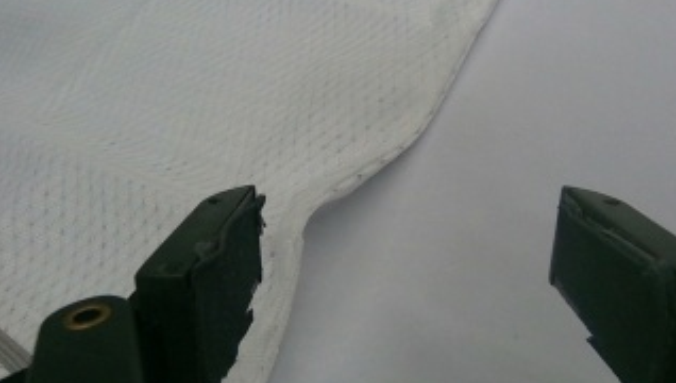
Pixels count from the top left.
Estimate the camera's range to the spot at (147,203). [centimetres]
20.1cm

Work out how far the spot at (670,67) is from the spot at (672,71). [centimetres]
0.3cm

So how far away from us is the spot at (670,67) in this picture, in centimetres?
20.2cm

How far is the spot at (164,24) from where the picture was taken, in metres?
0.268m

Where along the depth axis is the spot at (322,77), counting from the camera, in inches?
9.0in

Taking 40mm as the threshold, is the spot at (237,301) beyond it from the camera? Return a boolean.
true

